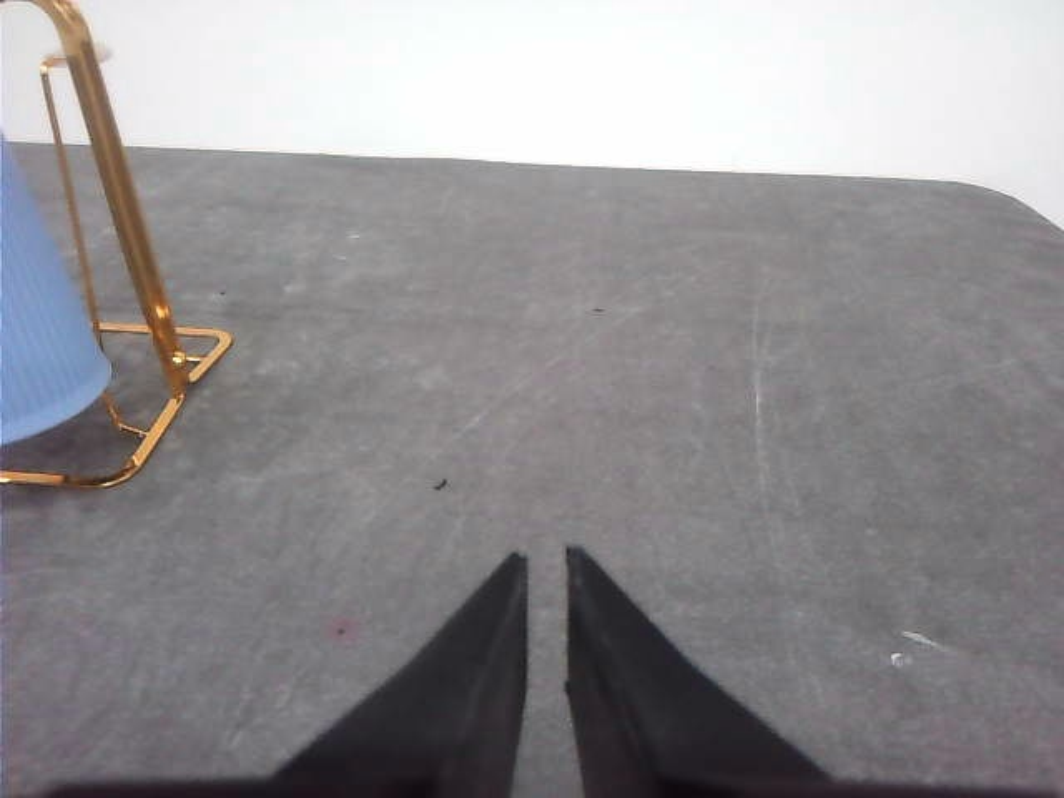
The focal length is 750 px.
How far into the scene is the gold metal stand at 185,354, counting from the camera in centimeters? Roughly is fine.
Approx. 39cm
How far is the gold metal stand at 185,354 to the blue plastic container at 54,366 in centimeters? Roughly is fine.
Approx. 12cm
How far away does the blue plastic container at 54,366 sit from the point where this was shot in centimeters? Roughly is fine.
Approx. 27cm
